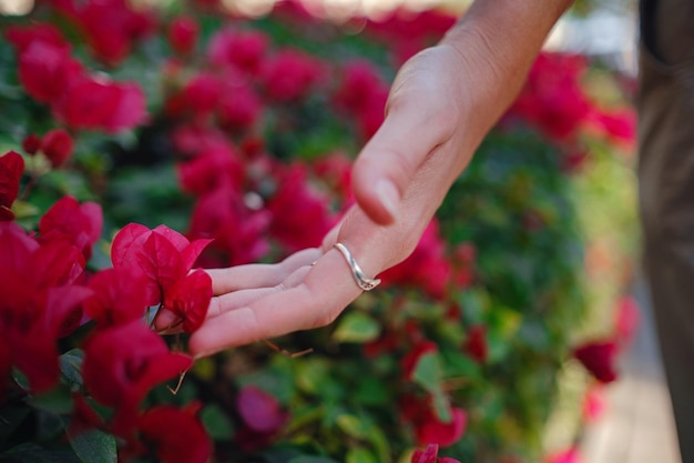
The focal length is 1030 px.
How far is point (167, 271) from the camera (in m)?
0.335
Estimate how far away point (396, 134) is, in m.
0.346
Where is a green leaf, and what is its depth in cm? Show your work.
Position in the image: (356, 329)
Endpoints: (333, 333), (379, 325)
Apparent size = sqrt((379 - 333)^2 + (333 - 325)^2) = 47 px
Actual size: about 2.3 cm
Depth = focal length * actual size / apparent size = 1030 * 2.3 / 47 = 50.4 cm
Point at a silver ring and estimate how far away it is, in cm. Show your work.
Position in the image: (357, 270)
Endpoints: (336, 243), (371, 289)
Apparent size = sqrt((371 - 336)^2 + (289 - 243)^2) = 58 px
Actual size: about 2.1 cm
Depth = focal length * actual size / apparent size = 1030 * 2.1 / 58 = 37.3 cm
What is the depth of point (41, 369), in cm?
29.2
